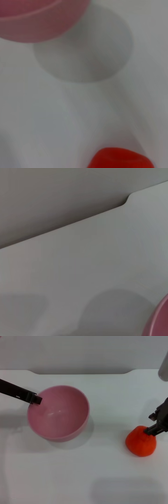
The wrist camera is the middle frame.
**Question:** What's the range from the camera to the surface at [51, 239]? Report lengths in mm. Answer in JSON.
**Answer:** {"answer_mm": 395}

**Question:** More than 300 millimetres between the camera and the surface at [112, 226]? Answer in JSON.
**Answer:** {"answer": true}

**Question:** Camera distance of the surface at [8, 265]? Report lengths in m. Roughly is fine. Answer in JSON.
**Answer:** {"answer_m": 0.35}

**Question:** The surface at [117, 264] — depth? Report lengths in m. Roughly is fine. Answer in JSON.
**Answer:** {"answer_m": 0.39}

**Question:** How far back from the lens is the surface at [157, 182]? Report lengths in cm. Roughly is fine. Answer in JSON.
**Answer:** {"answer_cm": 57}

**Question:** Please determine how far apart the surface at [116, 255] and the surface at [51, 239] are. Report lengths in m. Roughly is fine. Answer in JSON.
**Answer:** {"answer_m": 0.13}

